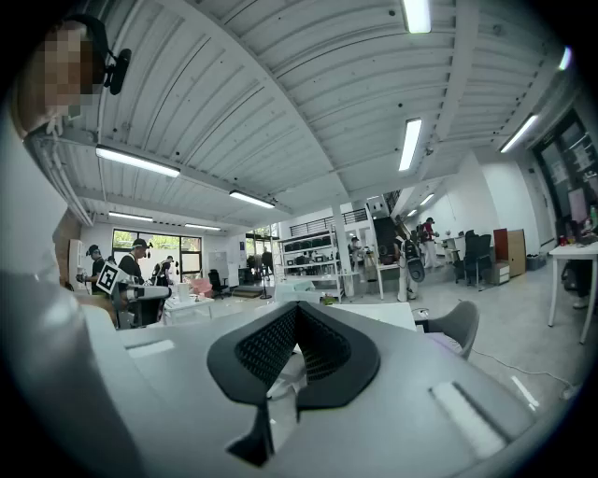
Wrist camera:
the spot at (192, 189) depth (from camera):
8.5 ft
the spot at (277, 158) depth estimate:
7.3 ft
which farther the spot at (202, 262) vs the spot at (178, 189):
The spot at (202, 262)
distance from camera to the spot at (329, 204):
13.6 ft
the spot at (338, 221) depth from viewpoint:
13.0 ft
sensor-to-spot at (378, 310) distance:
3.0 ft
